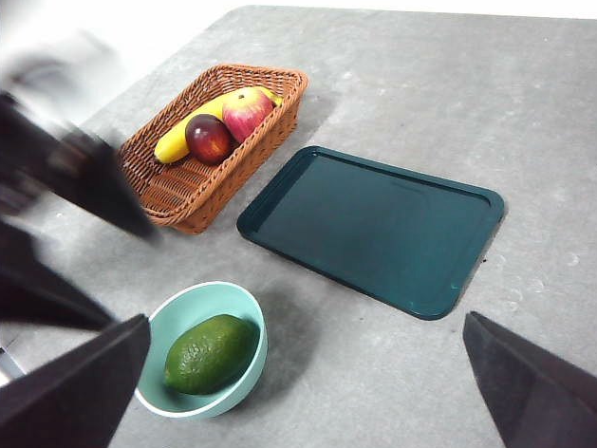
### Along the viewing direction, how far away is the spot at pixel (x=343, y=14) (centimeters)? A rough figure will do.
82 centimeters

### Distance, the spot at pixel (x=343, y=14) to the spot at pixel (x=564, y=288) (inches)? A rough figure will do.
26 inches

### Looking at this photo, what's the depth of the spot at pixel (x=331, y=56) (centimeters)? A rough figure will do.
72 centimeters

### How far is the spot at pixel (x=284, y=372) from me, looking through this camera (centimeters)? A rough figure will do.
38 centimeters

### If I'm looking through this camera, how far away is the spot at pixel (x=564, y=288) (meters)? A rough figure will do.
0.36 meters

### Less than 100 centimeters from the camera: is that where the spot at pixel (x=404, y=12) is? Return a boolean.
true

